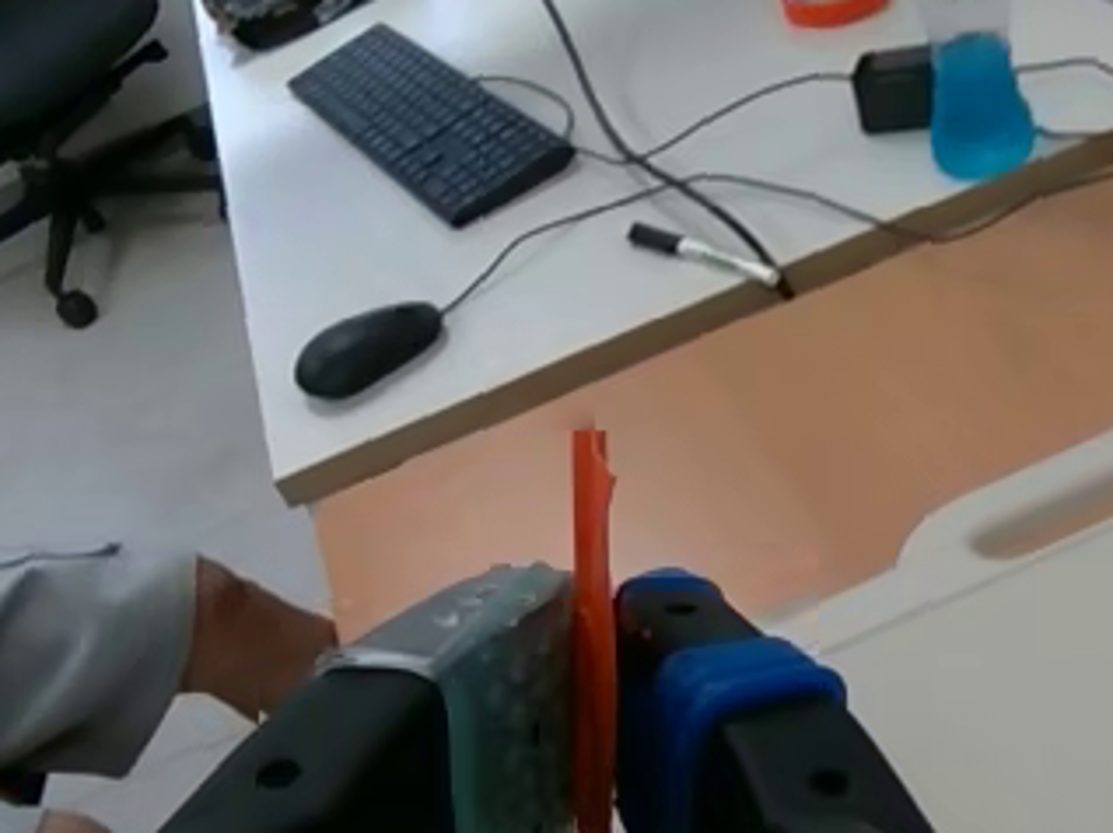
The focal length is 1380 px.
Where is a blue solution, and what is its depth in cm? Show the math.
Location: (981, 124)
Endpoints: (983, 33), (983, 180)
Apparent size = 180 - 33 = 147 px
True size ~ 9.2 cm
Depth = focal length * true size / apparent size = 1380 * 9.2 / 147 = 86.4 cm
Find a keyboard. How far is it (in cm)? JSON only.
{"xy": [421, 124], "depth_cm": 114.3}
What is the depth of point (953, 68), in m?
0.89
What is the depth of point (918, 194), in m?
0.91
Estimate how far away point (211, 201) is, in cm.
283.6
